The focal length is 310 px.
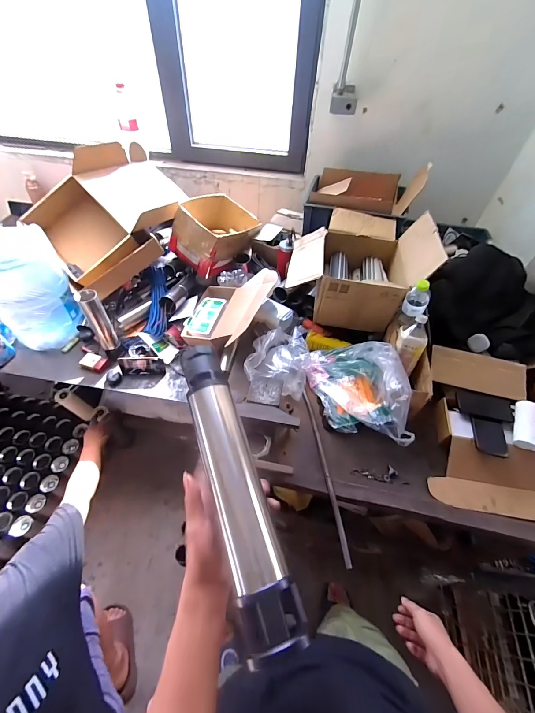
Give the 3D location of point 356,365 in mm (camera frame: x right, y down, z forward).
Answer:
(285, 29, 976)

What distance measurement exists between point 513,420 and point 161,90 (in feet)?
6.334

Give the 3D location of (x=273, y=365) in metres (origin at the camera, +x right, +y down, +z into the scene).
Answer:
(0.018, 0.028, 1.010)

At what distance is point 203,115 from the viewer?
4.846 ft

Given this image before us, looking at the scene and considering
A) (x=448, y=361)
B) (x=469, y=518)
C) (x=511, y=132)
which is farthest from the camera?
(x=511, y=132)

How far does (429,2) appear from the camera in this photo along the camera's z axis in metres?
1.038

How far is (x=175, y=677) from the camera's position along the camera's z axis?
32.7 cm

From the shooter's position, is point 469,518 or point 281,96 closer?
point 469,518

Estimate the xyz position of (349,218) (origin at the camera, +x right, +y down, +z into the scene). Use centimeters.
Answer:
(30.8, -51.7, 114.6)

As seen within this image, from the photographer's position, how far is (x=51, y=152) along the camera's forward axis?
168.0 cm

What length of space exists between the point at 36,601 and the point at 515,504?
1220 mm

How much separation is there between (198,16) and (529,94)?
133.5cm

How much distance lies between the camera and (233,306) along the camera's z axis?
115.7cm

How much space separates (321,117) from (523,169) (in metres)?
0.868

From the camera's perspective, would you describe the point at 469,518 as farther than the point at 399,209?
No

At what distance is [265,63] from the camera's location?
1.322 metres

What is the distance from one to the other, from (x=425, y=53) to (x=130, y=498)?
2181 mm

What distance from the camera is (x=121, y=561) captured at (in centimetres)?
131.8

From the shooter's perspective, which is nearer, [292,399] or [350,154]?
[292,399]

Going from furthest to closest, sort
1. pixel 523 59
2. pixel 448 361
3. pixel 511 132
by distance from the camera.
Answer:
1. pixel 511 132
2. pixel 523 59
3. pixel 448 361

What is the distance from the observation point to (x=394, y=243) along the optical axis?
1117 mm

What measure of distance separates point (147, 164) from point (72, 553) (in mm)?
1561

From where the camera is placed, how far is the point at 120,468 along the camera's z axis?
151.1cm
